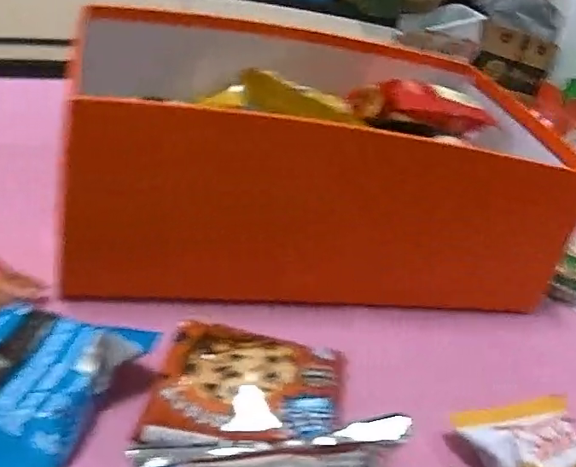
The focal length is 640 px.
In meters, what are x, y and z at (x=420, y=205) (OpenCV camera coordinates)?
(0.065, -0.015, 0.310)

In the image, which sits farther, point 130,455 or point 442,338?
point 442,338

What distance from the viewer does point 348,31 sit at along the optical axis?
1.641 meters

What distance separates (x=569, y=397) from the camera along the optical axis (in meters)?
0.323

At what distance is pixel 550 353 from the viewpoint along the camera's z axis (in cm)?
35.4

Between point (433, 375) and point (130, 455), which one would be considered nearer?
point (130, 455)

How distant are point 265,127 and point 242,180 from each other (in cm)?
2.7

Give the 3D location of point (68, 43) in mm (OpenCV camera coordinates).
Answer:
(-538, -488, 1478)

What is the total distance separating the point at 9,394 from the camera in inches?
8.28

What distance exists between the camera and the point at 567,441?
0.841ft

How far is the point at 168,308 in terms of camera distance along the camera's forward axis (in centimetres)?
30.4

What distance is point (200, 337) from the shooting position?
0.254 m

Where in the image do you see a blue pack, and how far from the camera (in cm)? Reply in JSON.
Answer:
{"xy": [15, 398], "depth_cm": 21.0}

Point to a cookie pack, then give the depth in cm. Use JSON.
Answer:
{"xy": [246, 381], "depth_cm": 24.1}

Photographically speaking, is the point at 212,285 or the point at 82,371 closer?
the point at 82,371

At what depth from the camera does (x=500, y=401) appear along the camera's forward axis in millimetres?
305

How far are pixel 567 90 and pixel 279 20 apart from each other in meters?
0.890

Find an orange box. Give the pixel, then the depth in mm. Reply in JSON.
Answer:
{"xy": [314, 219], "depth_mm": 299}

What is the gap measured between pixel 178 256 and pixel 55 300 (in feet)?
0.212

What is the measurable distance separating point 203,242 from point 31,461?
130mm
